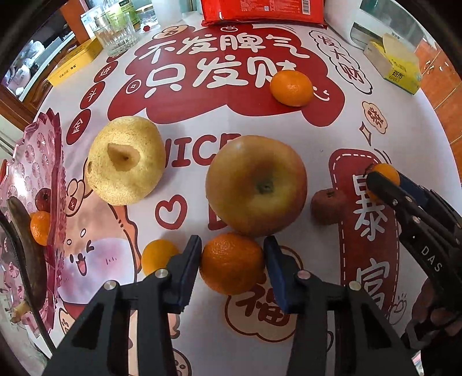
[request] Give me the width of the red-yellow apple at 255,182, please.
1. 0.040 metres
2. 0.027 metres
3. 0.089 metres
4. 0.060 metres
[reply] 4
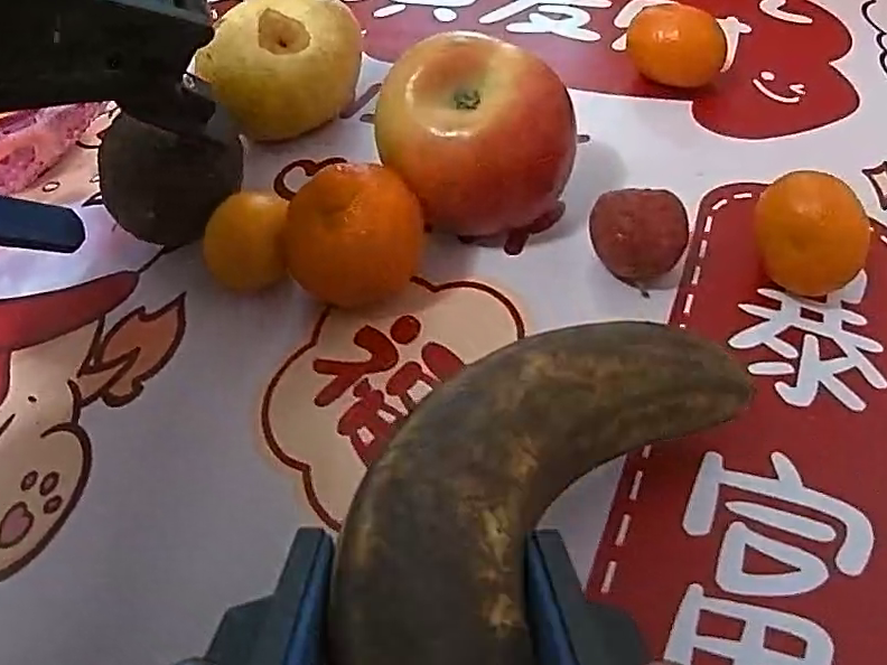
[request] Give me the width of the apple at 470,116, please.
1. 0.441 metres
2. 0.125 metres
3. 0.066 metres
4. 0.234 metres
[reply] 3
